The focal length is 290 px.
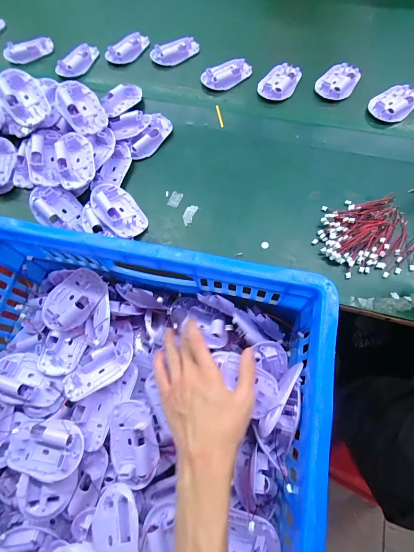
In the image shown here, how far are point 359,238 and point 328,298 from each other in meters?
0.140

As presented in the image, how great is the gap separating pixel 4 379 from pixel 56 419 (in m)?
0.085

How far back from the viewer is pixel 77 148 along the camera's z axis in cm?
44.2

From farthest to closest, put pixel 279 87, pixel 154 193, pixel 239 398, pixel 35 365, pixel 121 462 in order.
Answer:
pixel 279 87
pixel 154 193
pixel 35 365
pixel 121 462
pixel 239 398

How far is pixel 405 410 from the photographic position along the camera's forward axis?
0.416 metres

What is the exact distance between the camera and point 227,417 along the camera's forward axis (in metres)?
0.302

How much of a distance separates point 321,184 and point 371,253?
0.419 ft

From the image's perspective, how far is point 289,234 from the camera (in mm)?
428

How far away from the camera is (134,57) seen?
0.563m

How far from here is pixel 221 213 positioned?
0.447 m

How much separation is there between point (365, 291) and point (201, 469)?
0.977 ft

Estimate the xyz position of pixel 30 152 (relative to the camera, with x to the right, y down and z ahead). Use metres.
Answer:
(-0.262, -0.183, 0.434)

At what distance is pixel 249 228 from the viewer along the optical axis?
17.18 inches

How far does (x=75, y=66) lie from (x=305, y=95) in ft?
1.396

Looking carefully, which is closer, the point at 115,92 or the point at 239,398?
the point at 239,398

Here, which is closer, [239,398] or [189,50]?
[239,398]

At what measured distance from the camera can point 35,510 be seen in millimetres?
338

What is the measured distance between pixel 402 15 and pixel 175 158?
546 millimetres

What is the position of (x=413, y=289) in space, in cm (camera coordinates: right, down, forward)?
(27.5, 1.8, 39.1)

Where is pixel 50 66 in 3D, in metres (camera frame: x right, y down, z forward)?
(-0.312, -0.417, 0.584)

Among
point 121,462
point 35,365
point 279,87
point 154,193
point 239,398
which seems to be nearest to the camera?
point 239,398

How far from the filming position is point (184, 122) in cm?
50.2

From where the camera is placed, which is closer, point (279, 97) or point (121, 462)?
point (121, 462)
